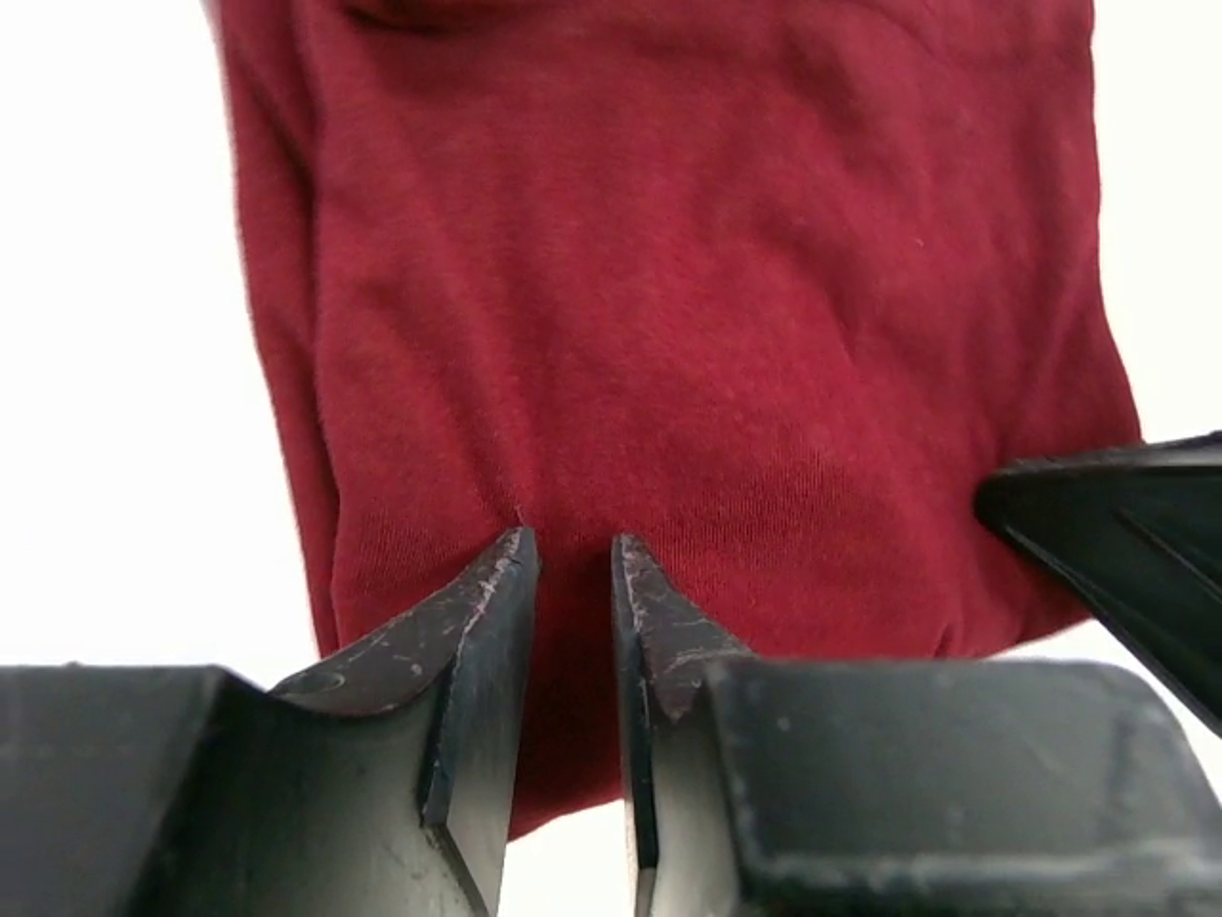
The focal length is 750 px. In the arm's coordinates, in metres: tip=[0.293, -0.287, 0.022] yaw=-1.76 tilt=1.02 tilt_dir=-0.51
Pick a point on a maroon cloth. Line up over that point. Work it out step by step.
Maroon cloth: pixel (715, 277)
Where the gripper would land: (561, 549)
Offset right in the image ~ 0.035 m
Offset up in the image ~ 0.060 m
Image right, in the arm's axes = (cos(yaw), sin(yaw)) = (cos(-1.76), sin(-1.76)) = (-0.188, -0.982)
Image up, in the arm's axes = (-sin(yaw), cos(yaw)) = (0.982, -0.188)
Move = offset right * image right + offset up * image up = 0.035 * (-0.188, -0.982) + 0.060 * (0.982, -0.188) = (0.052, -0.046) m
Goal = tip + move = (0.293, -0.287) + (0.052, -0.046) = (0.345, -0.333) m
Distance to move = sqrt(0.052**2 + (-0.046)**2) = 0.069 m
Lined up already (within 0.02 m)? 0.069 >= 0.02, so no
